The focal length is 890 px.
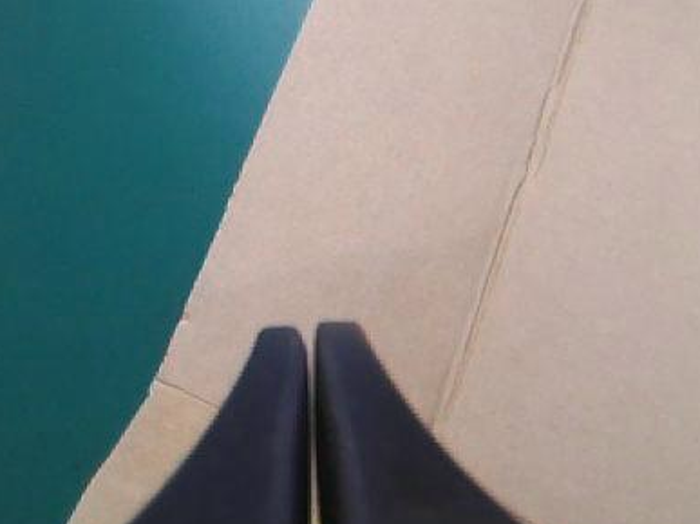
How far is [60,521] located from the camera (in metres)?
0.36

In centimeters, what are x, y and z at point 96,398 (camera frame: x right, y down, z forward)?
(-10.3, 5.5, 37.1)

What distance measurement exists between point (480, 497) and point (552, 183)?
251 mm

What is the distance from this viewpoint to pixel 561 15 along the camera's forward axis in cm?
33.2

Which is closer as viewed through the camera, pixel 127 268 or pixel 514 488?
pixel 514 488

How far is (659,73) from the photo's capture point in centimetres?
31.6

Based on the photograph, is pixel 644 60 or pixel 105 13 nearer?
pixel 644 60

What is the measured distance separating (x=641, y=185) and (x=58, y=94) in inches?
10.71

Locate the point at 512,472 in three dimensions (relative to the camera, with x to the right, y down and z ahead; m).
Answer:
(0.051, 0.066, 0.300)

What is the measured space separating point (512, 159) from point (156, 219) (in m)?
0.15

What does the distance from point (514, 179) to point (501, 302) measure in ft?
0.15

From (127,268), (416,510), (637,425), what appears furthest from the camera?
(127,268)

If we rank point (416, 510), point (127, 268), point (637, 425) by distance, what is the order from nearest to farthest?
point (416, 510), point (637, 425), point (127, 268)

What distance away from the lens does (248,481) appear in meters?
0.08

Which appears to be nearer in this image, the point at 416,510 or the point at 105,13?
the point at 416,510

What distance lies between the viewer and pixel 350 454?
87 mm

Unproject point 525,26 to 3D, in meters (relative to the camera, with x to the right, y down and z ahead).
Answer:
(0.067, -0.089, 0.336)

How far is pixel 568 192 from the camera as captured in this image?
31.7 centimetres

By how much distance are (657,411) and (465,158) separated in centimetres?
10.5

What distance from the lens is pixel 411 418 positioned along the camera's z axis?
92 millimetres

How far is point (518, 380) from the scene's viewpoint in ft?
1.00

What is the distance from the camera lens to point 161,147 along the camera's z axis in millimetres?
393

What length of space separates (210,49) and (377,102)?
0.10 metres
